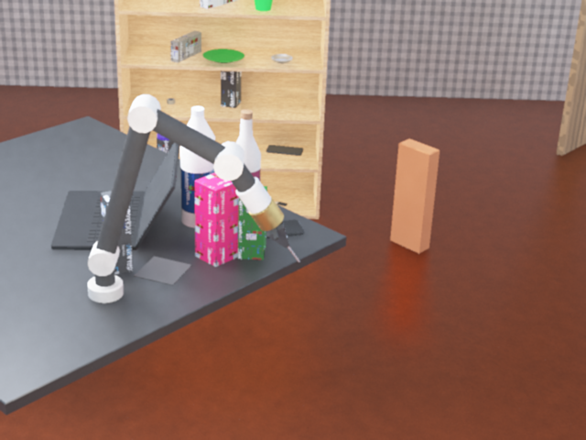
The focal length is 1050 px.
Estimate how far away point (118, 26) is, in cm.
404.4
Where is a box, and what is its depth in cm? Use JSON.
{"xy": [216, 220], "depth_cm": 246.5}
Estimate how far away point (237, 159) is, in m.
2.157
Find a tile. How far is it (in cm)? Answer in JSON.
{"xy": [163, 270], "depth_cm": 249.4}
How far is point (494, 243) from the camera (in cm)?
430.7
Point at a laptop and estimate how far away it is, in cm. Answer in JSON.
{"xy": [87, 210], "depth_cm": 273.7}
